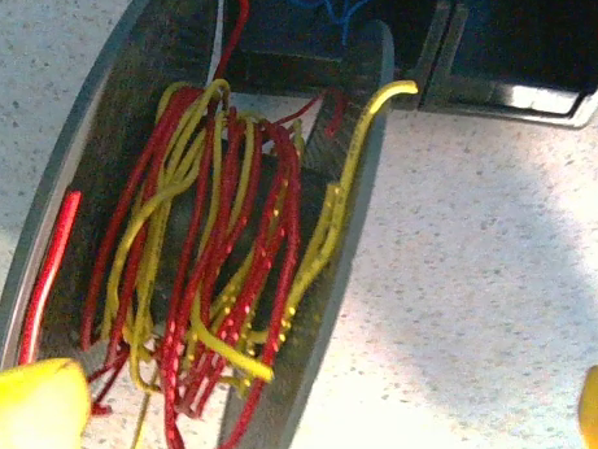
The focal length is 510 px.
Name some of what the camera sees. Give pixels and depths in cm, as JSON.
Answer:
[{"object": "dark spool", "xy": [130, 90], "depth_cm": 12.8}]

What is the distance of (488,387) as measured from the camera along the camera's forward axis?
319mm

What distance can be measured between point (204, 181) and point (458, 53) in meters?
0.256

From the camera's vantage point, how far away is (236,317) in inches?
5.52

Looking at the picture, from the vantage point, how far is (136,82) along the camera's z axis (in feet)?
0.431

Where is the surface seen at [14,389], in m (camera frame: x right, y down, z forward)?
(-0.044, 0.026, 0.081)

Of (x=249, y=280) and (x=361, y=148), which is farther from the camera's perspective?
(x=249, y=280)

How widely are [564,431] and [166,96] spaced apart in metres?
0.322

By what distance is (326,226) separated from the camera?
0.398 ft

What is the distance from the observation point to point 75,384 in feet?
0.311

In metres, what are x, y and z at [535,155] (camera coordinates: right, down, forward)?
(0.168, -0.049, 0.349)

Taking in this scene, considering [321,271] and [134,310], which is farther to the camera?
[134,310]

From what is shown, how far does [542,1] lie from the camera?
35.8cm

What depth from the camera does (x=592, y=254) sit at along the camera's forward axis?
0.346m

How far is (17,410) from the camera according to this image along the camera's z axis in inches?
3.09

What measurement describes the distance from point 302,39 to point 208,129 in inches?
7.05

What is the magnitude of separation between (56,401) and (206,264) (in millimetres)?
65

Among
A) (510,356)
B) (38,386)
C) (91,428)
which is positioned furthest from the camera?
(510,356)
